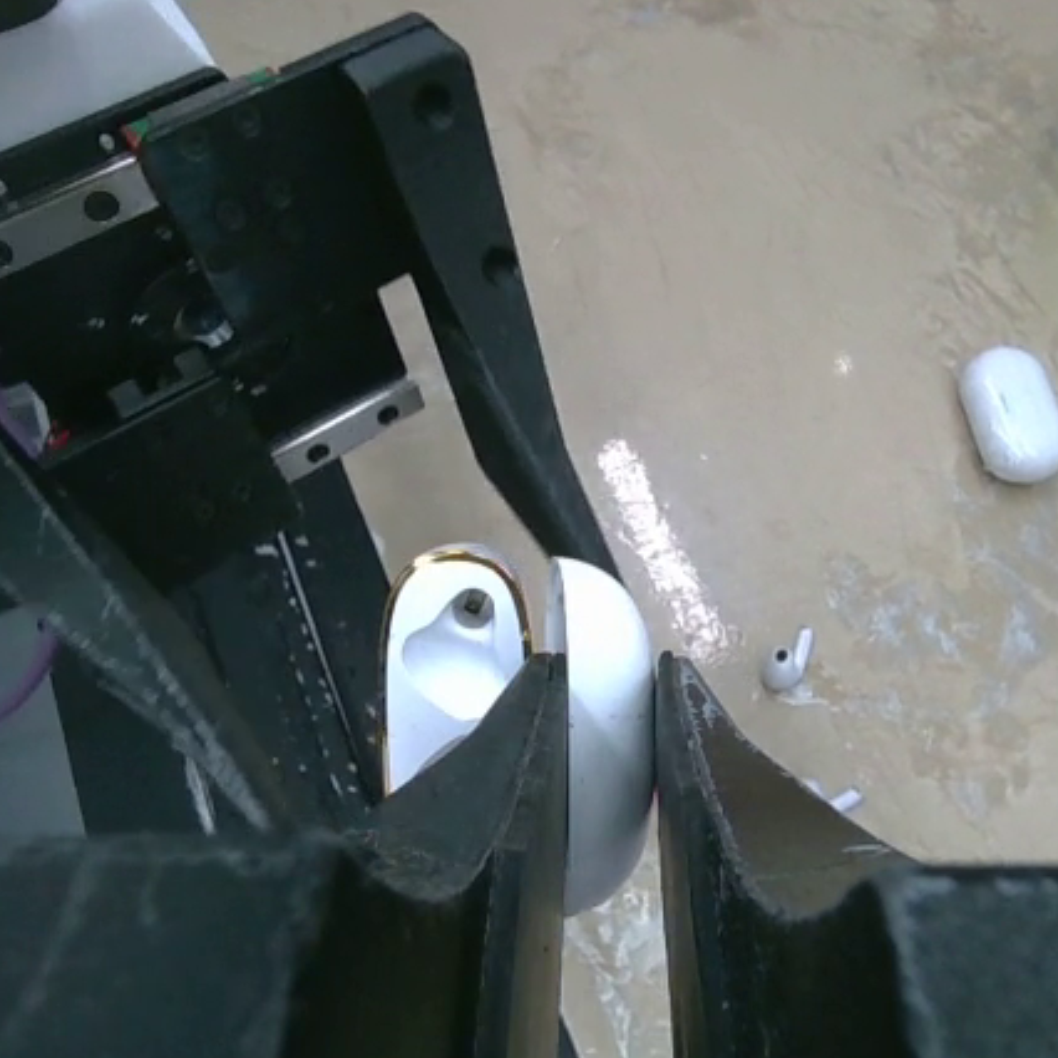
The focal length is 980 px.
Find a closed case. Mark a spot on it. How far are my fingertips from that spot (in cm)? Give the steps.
Where the fingertips would meet: pixel (614, 672), depth ~ 14.9 cm
Closed case: pixel (1014, 415), depth ~ 43.3 cm
Ahead = object depth - fingertip depth = 43.3 - 14.9 = 28.4 cm
Right of the fingertips ~ 17.5 cm
Down from the fingertips ~ -7.9 cm
Distance = sqrt(ahead**2 + right**2 + down**2) = sqrt(28.4**2 + 17.5**2 + (-7.9)**2) = 34.3 cm
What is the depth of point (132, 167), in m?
0.17
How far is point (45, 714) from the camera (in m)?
0.41
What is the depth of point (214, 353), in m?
0.21
